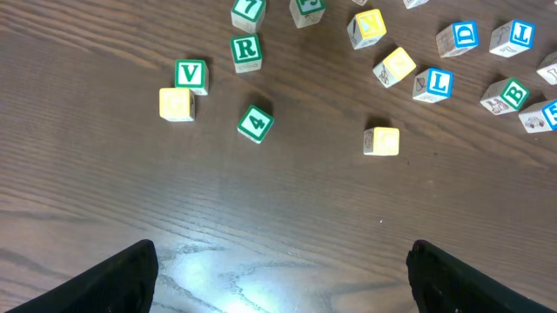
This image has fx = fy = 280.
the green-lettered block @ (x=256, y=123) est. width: 2.9 cm
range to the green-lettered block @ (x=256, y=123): 30.0 cm
